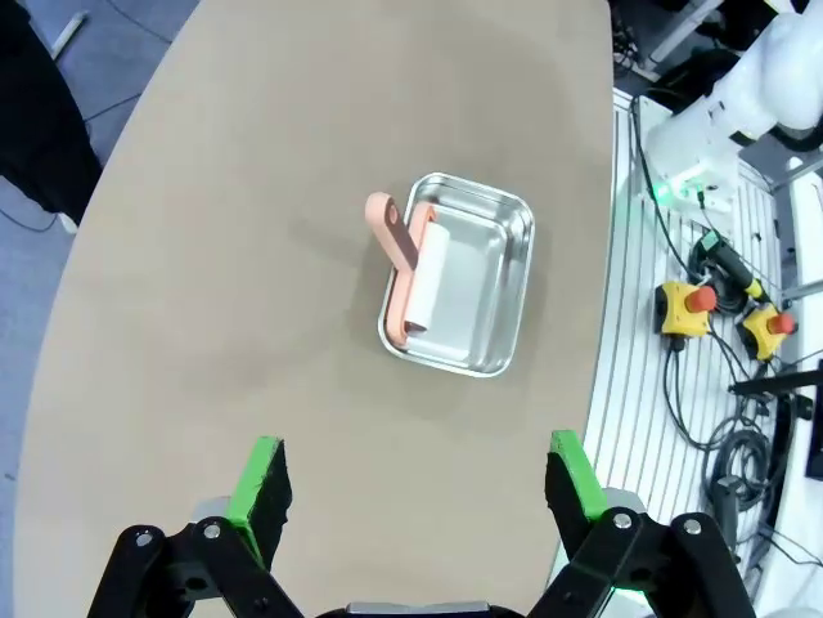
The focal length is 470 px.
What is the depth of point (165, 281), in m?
0.430
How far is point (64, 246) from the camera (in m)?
1.282
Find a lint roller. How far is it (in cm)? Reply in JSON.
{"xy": [406, 303], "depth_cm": 41.6}
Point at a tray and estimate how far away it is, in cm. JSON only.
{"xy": [470, 340], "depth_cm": 47.4}
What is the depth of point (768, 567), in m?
0.612
